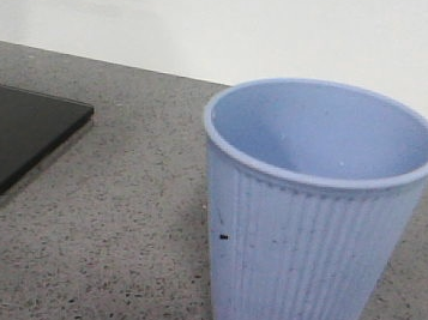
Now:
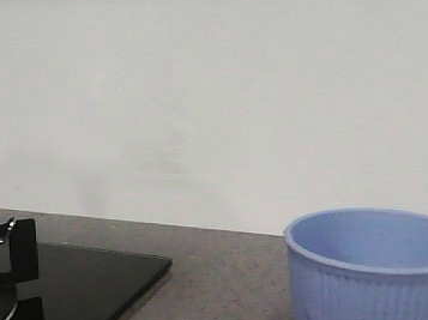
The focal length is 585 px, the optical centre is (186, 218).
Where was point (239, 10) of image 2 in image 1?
out of view
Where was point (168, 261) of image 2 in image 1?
[89, 109]
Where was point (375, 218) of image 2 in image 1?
[324, 94]
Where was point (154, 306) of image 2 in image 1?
[66, 163]
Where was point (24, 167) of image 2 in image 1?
out of view
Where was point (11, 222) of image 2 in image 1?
out of view
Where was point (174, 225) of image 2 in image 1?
[105, 62]
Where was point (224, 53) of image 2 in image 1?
out of view
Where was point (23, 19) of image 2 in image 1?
out of view
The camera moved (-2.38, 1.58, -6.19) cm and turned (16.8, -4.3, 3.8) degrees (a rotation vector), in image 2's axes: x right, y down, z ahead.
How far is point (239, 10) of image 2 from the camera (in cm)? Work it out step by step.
Same point in image 1: out of view, so can't triangulate
Estimated depth ≈ 54.2 cm
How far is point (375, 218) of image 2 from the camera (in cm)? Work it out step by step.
Same point in image 1: (324, 94)
Lens distortion: small
With the camera's turn undone = (324, 94) rotated by (-16.8, 4.3, -3.8) degrees = (365, 256)
Shift in y = 256 - 218 = 38 px
Pixels from centre = 256 - 218 = 38 px
Depth = (focal length * move down - pixels from centre * move ahead) / shift = (585 * 1.58 - 38 * (-6.19)) / 38 = (924.3 - (-235.22)) / 38 = 1159.52 / 38 = 30.5 cm
